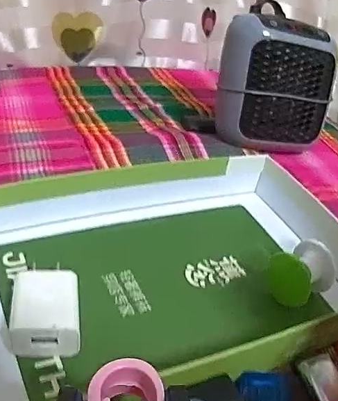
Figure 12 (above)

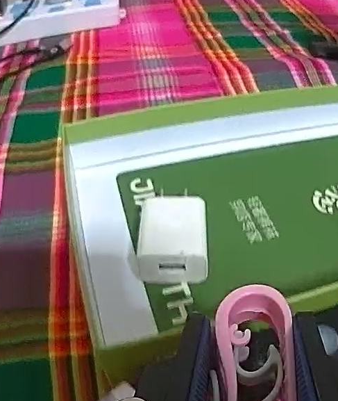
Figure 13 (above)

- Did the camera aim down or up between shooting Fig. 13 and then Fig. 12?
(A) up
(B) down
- (A)
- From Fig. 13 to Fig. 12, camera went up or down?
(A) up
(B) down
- (A)
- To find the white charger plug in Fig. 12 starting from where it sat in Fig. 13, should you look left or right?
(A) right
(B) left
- (B)
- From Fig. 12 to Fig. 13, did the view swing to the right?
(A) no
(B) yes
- (A)
